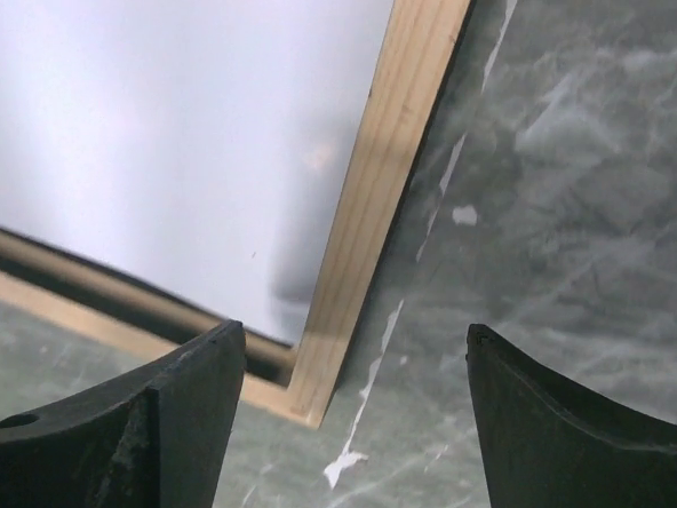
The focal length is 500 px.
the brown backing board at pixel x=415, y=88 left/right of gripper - Right.
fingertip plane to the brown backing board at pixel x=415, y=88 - 1.0 in.
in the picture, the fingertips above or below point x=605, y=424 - Above.
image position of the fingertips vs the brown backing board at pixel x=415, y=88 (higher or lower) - Lower.
